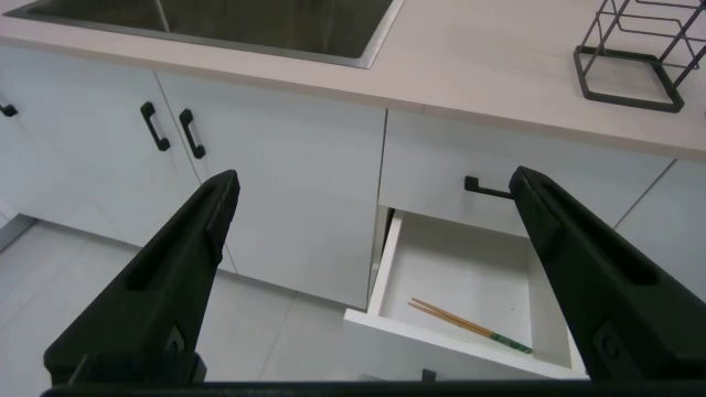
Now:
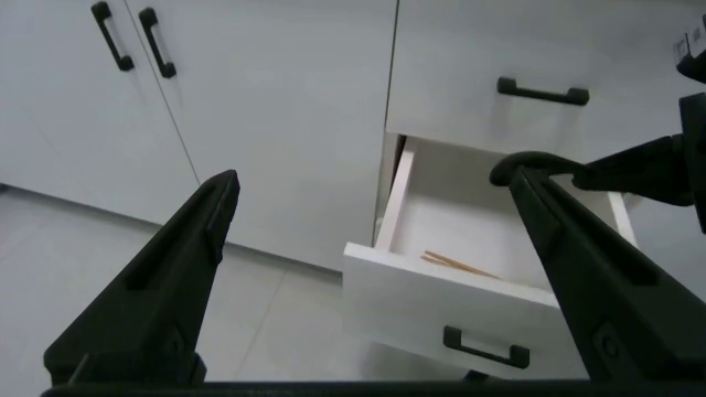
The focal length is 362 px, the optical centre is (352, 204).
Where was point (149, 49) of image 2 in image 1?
[184, 137]
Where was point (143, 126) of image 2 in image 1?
[174, 187]
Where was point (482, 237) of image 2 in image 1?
[459, 284]
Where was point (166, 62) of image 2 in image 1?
[197, 145]
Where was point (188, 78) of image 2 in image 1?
[215, 159]
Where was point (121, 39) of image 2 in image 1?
[161, 126]
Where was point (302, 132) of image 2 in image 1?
[310, 201]
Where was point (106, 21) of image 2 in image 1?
[151, 117]
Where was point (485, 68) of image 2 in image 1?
[455, 167]
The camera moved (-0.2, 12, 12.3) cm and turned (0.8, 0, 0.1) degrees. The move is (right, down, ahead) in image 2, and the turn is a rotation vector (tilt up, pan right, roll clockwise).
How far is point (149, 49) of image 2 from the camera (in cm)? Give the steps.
Match in image 1: (184, 137)
Lens distortion: small
Without the rotation = (184, 137) rotated by (-0.8, 0, -0.1) degrees = (184, 143)
Parallax in y = 143 - 49 = 94 px
Pixels from centre = 143 - 204 = -61 px
Depth = (focal length * move down - pixels from centre * move ahead) / parallax = (362 * 12 - (-61) * 12.3) / 94 = (4344 - (-750.3)) / 94 = 5094.3 / 94 = 54.2 cm
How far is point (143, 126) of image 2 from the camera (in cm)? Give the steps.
Match in image 1: (174, 187)
Lens distortion: small
Without the rotation = (174, 187) rotated by (-0.8, 0, -0.1) degrees = (174, 192)
Parallax in y = 192 - 126 = 66 px
Pixels from centre = 192 - 204 = -12 px
Depth = (focal length * move down - pixels from centre * move ahead) / parallax = (362 * 12 - (-12) * 12.3) / 66 = (4344 - (-147.6)) / 66 = 4491.6 / 66 = 68.1 cm
